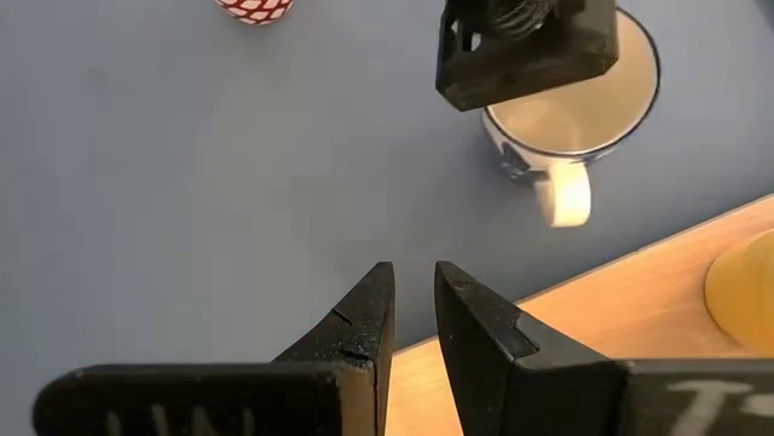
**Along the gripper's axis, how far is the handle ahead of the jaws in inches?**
4.0 inches

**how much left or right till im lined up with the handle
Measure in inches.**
Right 3.2 inches

